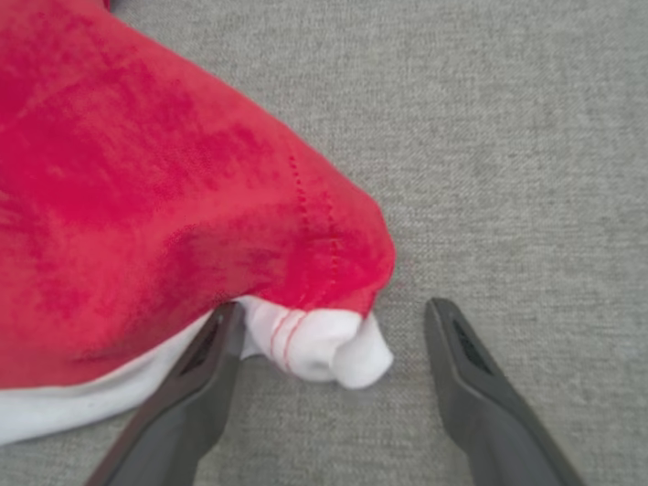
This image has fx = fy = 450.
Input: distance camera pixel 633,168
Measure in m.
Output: 0.10
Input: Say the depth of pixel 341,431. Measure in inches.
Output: 3
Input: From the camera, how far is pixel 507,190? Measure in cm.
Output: 10
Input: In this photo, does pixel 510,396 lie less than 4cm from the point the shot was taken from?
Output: No.
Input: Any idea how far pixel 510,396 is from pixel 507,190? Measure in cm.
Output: 5
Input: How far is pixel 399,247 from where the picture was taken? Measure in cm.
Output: 10
